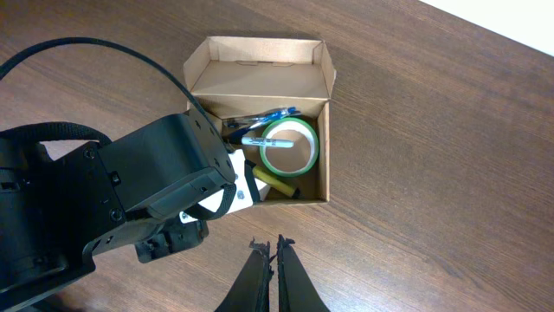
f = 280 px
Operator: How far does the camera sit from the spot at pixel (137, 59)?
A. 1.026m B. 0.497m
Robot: B. 0.497m
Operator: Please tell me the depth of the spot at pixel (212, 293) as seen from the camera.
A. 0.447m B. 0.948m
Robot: A. 0.447m
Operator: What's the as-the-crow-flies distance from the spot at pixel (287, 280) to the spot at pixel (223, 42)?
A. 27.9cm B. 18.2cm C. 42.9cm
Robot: C. 42.9cm
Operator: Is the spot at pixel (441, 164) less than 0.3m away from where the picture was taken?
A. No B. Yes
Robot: A. No
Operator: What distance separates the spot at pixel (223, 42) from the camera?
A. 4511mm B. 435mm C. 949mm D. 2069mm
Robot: B. 435mm
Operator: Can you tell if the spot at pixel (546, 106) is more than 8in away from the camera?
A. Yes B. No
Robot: A. Yes
